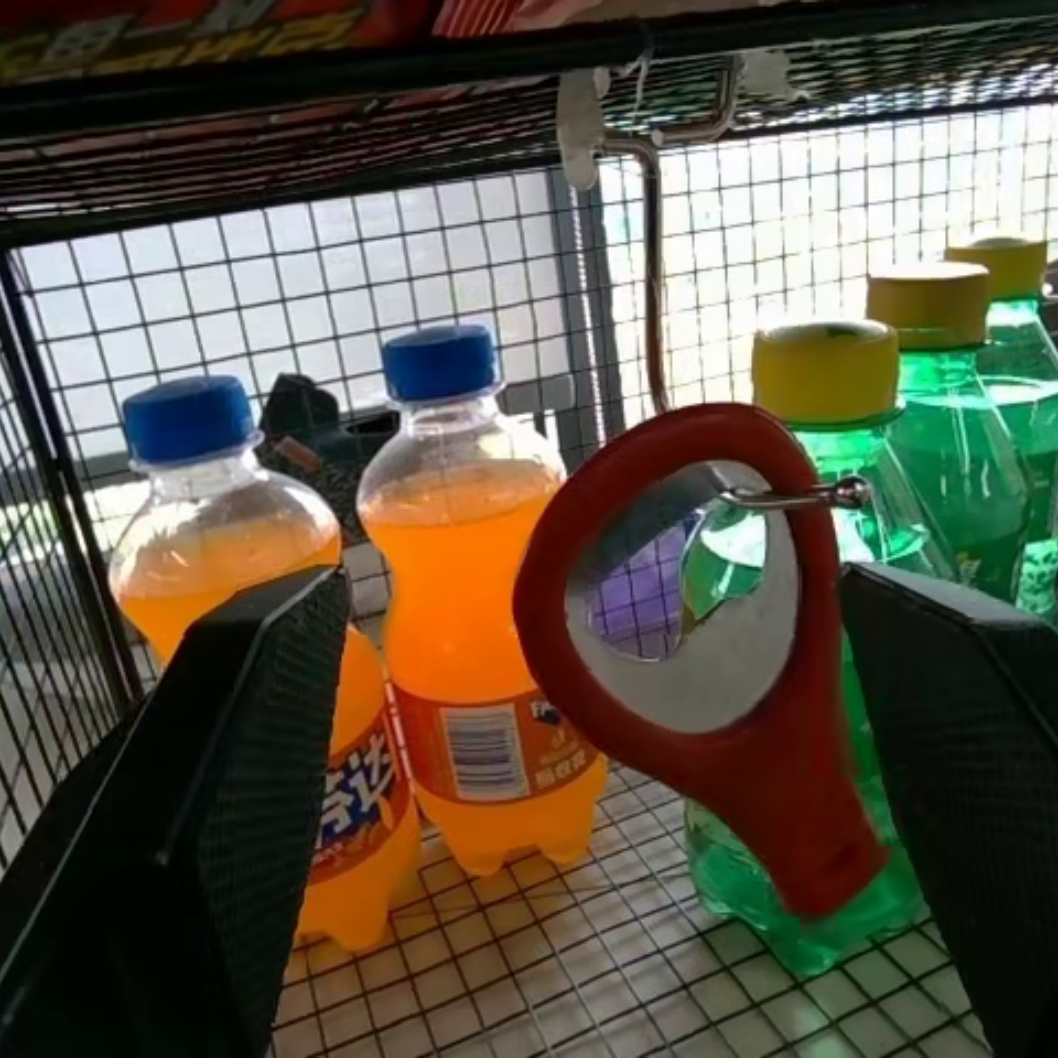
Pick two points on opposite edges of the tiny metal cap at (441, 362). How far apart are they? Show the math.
Physical span ≈ 3.1 cm
Edges: (384, 372), (495, 353)
Span in pixels = √((495 - 384)² + (372 - 353)²) = 113 px
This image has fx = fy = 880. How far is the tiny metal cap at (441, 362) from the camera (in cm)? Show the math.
Depth = focal length × physical span / span in pixels = 880 × 3.1 / 113 = 24.1 cm
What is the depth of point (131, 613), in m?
0.221
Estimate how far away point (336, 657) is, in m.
0.101
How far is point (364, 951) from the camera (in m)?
0.253
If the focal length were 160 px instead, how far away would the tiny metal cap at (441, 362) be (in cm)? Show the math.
Depth = focal length × physical span / span in pixels = 160 × 3.1 / 113 = 4.4 cm
